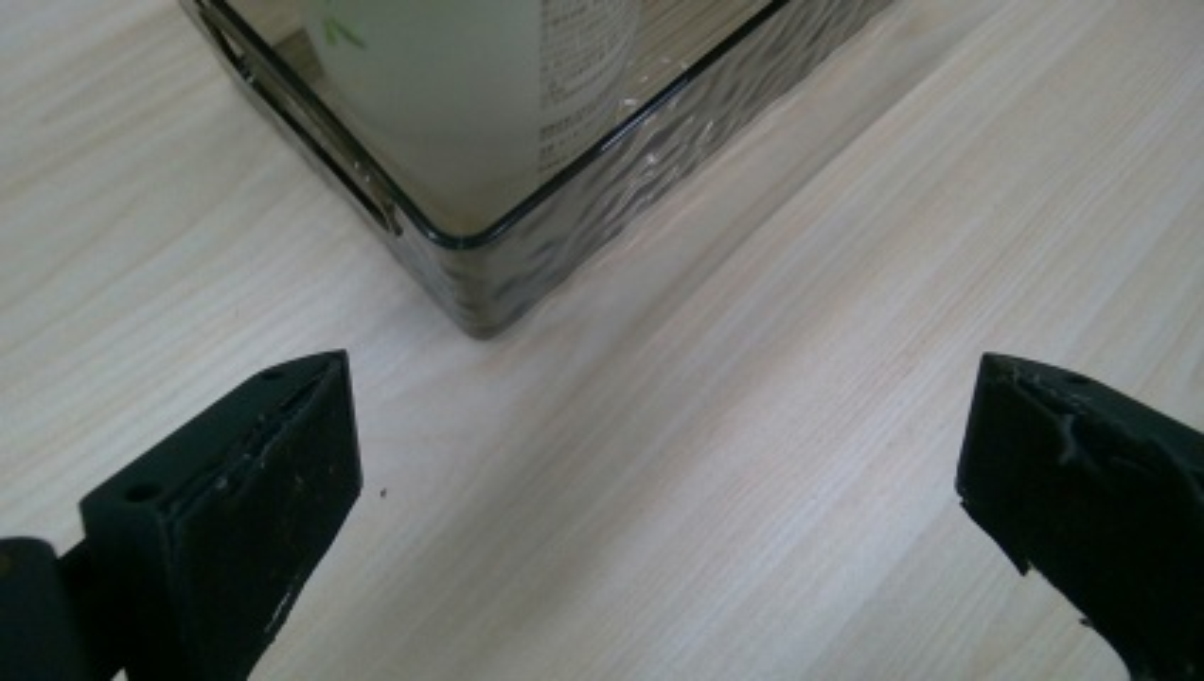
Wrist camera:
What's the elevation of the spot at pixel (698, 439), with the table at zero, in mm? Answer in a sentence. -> It's 0mm up.
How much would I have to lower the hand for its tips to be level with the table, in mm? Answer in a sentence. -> I'd estimate 97mm.
